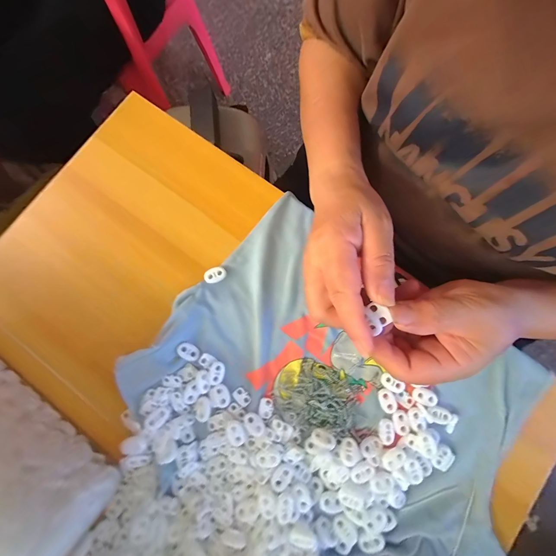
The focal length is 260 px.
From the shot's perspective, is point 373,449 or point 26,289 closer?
point 373,449

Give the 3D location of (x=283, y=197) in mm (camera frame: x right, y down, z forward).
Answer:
(6, -89, 282)

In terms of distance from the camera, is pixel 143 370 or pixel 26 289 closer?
pixel 143 370

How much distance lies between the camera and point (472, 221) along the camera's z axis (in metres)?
0.211

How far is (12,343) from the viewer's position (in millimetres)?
272

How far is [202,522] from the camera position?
0.219 m

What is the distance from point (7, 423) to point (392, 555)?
0.349 m

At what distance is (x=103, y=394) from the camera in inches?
10.81

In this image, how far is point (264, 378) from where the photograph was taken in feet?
0.837

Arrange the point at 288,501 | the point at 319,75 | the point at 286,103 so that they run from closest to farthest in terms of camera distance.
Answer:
the point at 288,501
the point at 319,75
the point at 286,103

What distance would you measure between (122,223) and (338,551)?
1.260ft

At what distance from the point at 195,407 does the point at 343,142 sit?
0.286m

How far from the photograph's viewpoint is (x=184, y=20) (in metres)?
0.663

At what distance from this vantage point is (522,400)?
0.807ft

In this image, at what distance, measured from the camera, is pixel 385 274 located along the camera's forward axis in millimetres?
169

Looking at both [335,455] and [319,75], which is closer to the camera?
[335,455]

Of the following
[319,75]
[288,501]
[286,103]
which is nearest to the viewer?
[288,501]

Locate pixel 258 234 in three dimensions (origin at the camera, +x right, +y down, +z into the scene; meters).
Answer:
(-0.021, -0.047, 0.278)

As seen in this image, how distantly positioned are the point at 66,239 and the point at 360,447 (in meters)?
0.374

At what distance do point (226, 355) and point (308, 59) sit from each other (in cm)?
32.3

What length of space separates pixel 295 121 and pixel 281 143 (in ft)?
0.335

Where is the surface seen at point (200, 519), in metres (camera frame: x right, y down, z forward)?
(-0.067, 0.209, 0.221)

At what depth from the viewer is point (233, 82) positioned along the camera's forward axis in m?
0.934
